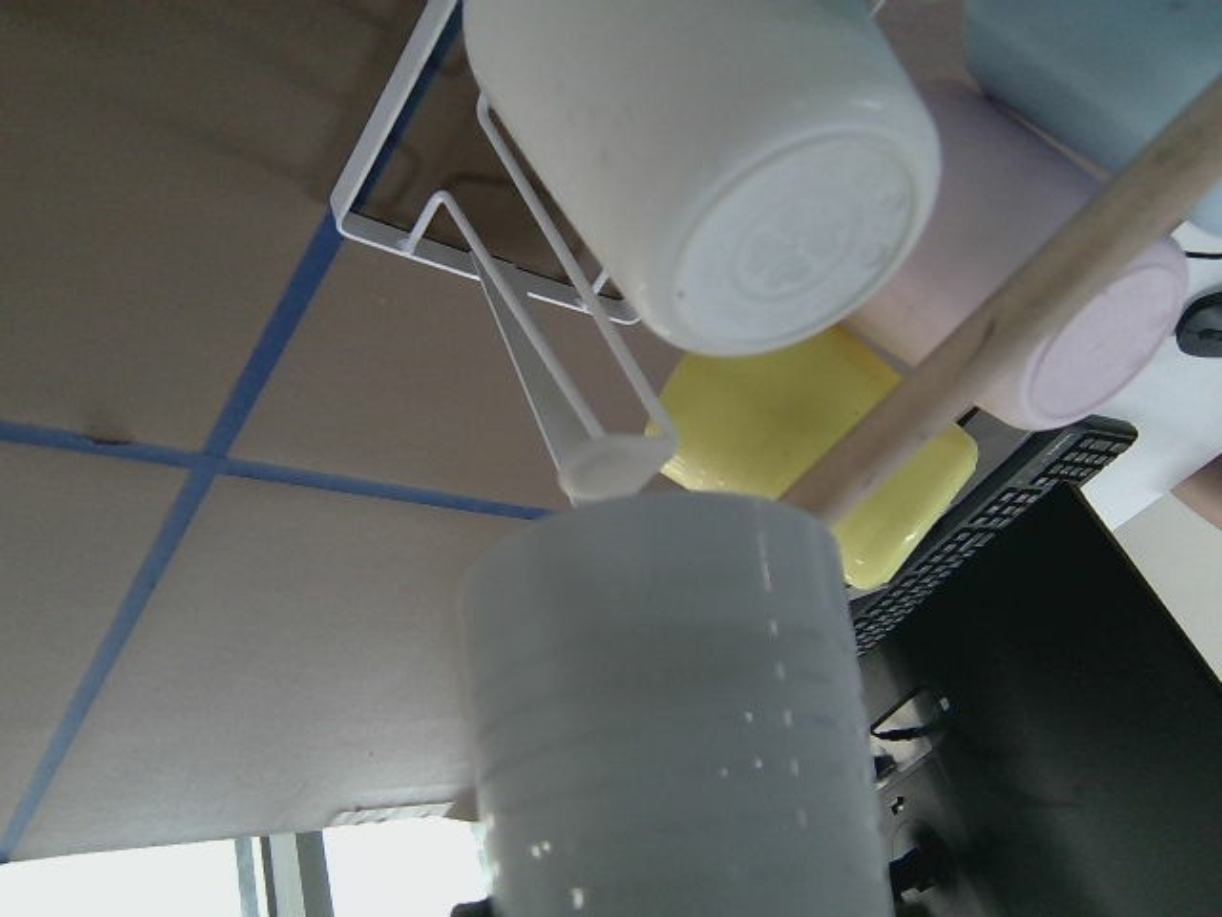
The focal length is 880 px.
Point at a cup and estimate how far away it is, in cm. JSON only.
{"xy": [673, 753], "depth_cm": 11.3}
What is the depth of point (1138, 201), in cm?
15.5
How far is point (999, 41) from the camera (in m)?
0.214
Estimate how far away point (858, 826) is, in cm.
12.2
